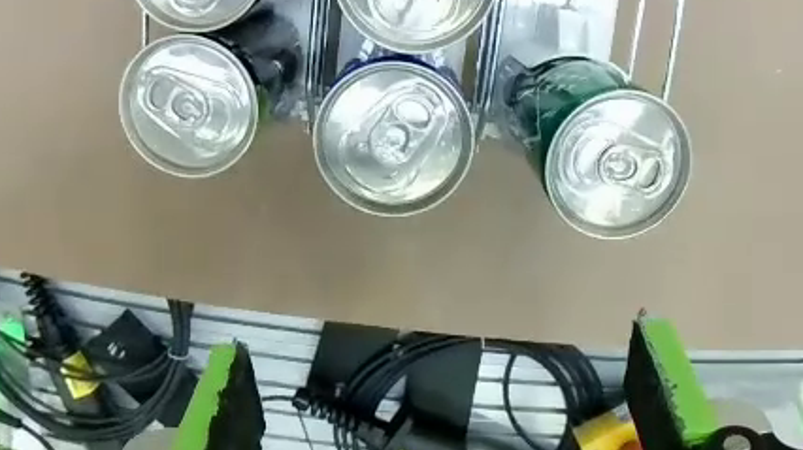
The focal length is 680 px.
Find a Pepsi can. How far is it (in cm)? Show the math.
Location: (187, 100)
Opposite edges: (198, 36), (231, 165)
Size in the image = √((231 − 198)² + (165 − 36)²) = 133 px
Real size ≈ 4.7 cm
Distance from the camera = focal length × real size ÷ size in the image = 680 × 4.7 ÷ 133 = 24.0 cm
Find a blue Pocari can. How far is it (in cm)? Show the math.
Location: (391, 140)
Opposite edges: (313, 137), (472, 137)
Size in the image = 472 − 313 = 159 px
Real size ≈ 5.1 cm
Distance from the camera = focal length × real size ÷ size in the image = 680 × 5.1 ÷ 159 = 21.8 cm
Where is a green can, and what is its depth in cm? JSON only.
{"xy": [617, 159], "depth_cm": 21.7}
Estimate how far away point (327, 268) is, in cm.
38.6
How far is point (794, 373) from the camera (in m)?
0.571
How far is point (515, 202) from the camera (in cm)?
37.3
